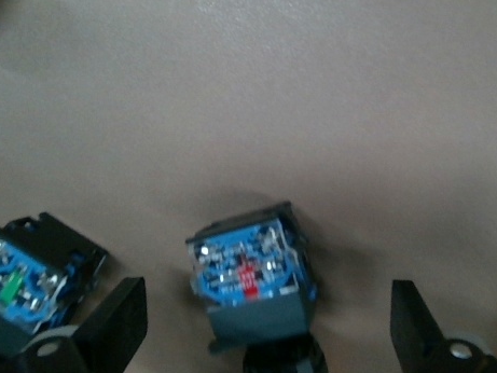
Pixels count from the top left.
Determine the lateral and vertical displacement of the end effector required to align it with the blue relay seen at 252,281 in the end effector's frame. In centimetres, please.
0.5cm to the left, 1.7cm up
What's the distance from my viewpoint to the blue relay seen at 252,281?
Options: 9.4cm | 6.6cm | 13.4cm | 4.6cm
13.4cm
